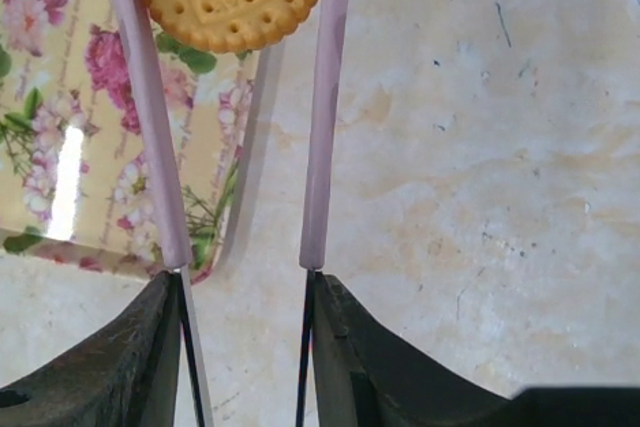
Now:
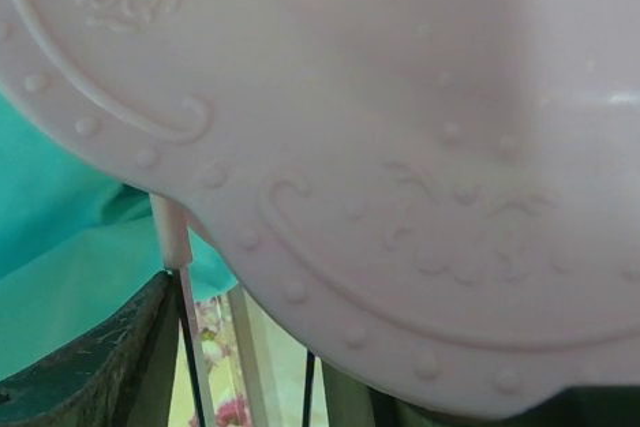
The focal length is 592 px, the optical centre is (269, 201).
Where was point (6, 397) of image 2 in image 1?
on the gripper
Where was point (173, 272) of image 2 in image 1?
on the gripper
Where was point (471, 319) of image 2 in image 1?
out of view
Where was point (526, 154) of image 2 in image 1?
out of view
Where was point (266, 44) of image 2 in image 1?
out of view
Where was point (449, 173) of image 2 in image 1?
out of view
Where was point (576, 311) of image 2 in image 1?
out of view
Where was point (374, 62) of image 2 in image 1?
out of view
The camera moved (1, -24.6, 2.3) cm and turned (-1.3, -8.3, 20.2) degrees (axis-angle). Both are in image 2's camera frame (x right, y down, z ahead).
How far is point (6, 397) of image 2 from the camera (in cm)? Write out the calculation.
In image 1: it moves with the camera, so can't triangulate
Depth ≈ 7.2 cm
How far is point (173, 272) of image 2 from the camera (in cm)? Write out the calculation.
In image 1: it moves with the camera, so can't triangulate
Depth ≈ 14.0 cm
